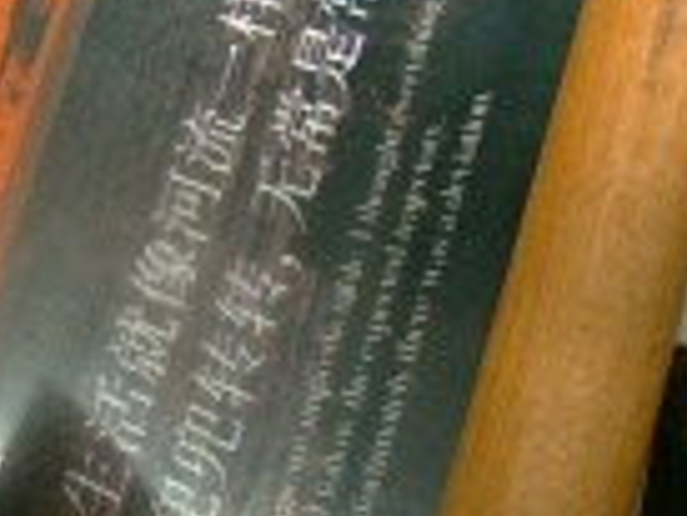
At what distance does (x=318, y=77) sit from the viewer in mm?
105

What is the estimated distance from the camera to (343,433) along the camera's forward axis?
0.308ft

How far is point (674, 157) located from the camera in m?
0.093

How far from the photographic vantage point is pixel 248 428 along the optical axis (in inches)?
3.76

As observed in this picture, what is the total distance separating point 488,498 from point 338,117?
3.8cm

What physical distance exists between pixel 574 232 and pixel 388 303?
16mm

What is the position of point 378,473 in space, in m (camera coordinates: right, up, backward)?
(0.003, -0.018, -0.092)

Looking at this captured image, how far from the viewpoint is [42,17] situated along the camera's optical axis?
0.114 meters

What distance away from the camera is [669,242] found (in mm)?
91

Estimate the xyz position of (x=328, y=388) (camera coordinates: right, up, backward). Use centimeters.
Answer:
(-0.1, -1.1, -9.5)

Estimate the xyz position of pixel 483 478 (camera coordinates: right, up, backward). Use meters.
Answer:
(0.011, -0.018, -0.087)

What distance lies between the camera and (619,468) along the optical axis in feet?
0.284

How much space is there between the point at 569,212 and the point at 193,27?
4.2 centimetres

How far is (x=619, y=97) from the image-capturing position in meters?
0.095

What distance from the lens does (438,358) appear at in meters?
0.095

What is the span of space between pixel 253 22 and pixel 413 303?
0.108ft

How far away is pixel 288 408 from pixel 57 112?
4.0 centimetres
